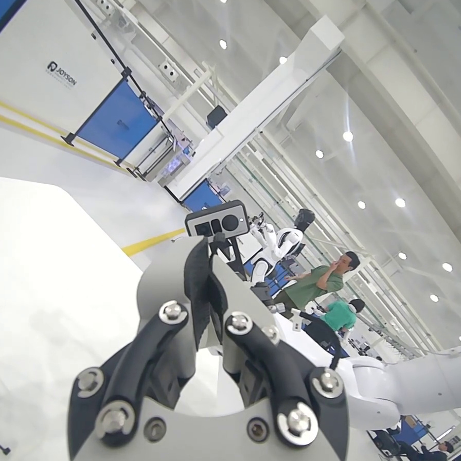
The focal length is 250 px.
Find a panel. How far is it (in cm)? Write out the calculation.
Pixel: (60, 74)
Opposite edges: (17, 108), (85, 26)
Apparent span = √((85 - 17)² + (108 - 26)²) = 107 px
Real span ≈ 94.1 cm
Distance from the camera = focal length · real span / apparent span = 250 · 94.1 / 107 = 219.9 cm
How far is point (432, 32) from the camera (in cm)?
242.6
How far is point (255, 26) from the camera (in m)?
3.842
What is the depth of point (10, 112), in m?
2.120
